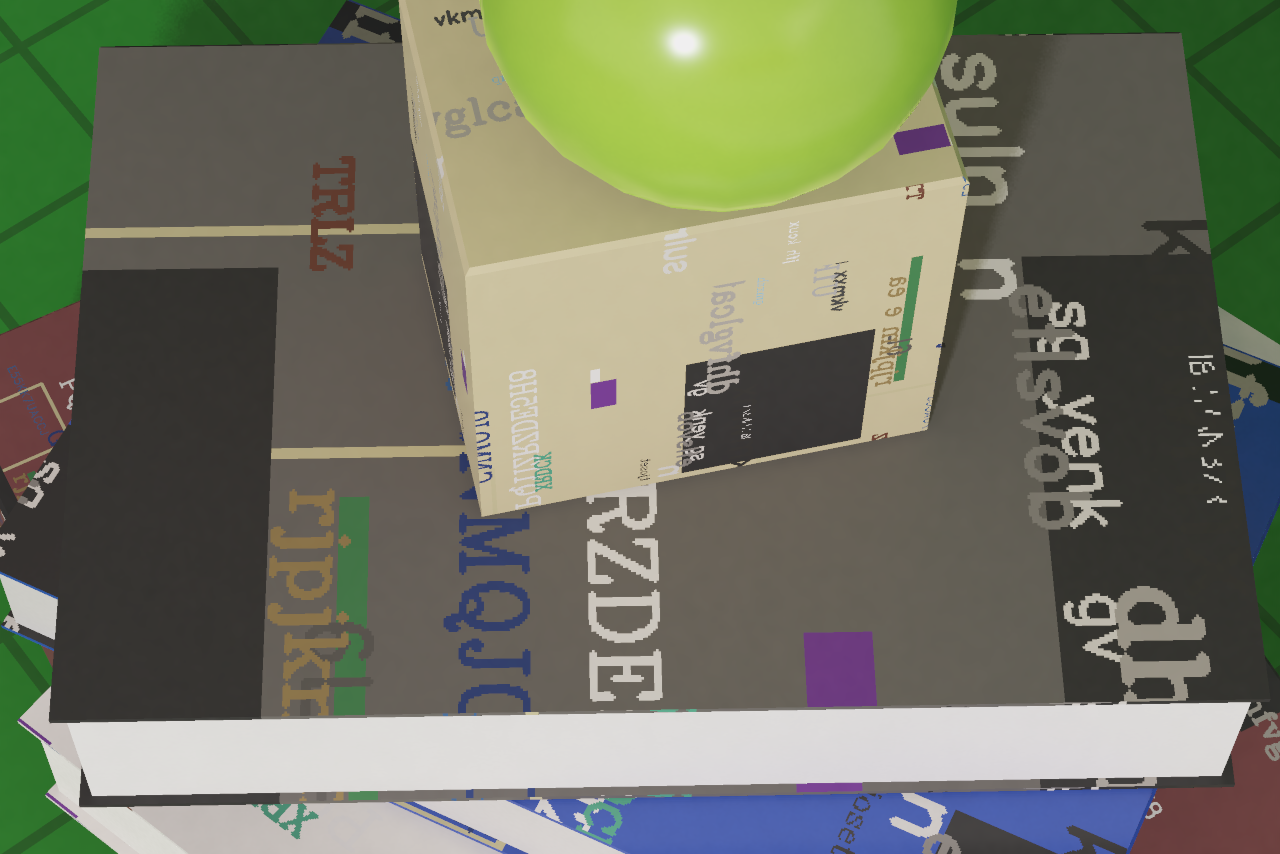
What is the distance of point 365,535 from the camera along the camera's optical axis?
488mm

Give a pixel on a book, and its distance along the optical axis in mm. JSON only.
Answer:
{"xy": [658, 616], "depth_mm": 482}

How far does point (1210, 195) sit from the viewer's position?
2.356ft

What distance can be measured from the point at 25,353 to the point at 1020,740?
218 mm

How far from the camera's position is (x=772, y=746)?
49.0 centimetres

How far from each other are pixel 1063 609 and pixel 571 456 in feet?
0.25

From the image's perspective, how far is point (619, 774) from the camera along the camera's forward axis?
0.50m

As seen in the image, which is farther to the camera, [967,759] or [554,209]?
[967,759]

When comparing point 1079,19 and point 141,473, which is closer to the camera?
point 141,473

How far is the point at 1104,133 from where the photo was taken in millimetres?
527

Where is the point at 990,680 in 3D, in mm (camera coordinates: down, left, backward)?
(38, -52, -477)

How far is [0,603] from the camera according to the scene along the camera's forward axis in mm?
664

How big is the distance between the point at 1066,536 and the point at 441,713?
0.10 metres

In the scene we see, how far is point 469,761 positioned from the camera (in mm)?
492

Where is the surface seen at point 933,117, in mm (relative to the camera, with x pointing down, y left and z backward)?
(-43, -40, -444)

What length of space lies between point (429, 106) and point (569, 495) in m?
0.07

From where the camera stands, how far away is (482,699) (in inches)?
18.70

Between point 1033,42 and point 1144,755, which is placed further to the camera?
point 1033,42
